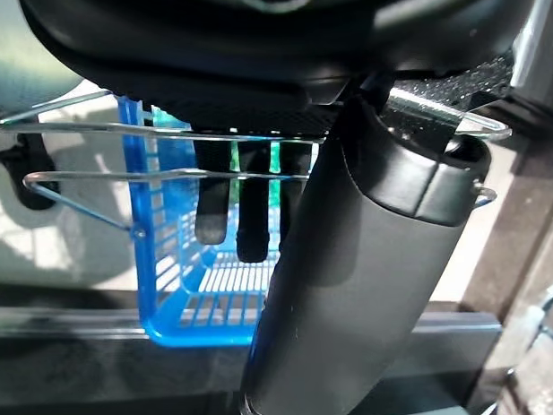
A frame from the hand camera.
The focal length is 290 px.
**Question:** Tell me how far it is between the spot at (x=358, y=232) and the spot at (x=134, y=348).
[1] 13.9 inches
[2] 38.1 inches
[3] 8.4 inches
[4] 23.0 inches
**Answer:** [4]

**Question:** Estimate how far from the lens the spot at (x=204, y=212) is.
[1] 6.4 inches
[2] 2.0 inches
[3] 3.5 inches
[4] 11.5 inches
**Answer:** [1]

**Question:** Give me the depth of the spot at (x=223, y=297).
[1] 8.5 inches
[2] 14.7 inches
[3] 4.9 inches
[4] 2.9 inches
**Answer:** [2]

**Question:** Can you tell how far the spot at (x=103, y=145) is from the camera?
[1] 46.6 inches
[2] 4.7 inches
[3] 10.1 inches
[4] 21.7 inches
**Answer:** [4]

**Question:** I'd like the distance from the camera to the spot at (x=134, y=348).
[1] 12.4 inches
[2] 20.6 inches
[3] 34.4 inches
[4] 57.3 inches
**Answer:** [2]

